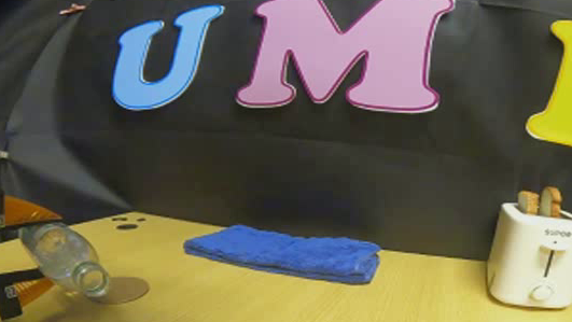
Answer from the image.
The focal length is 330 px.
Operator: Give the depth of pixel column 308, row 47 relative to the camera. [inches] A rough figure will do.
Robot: 22 inches or so.
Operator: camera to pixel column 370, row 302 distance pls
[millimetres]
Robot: Around 365 millimetres.
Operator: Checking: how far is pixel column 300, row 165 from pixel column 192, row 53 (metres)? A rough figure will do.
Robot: 0.41 metres or so.
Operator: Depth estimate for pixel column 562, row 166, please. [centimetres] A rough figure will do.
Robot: That's 40 centimetres.
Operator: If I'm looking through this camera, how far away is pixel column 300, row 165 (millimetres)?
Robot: Roughly 609 millimetres from the viewpoint.
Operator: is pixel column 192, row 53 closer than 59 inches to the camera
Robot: yes
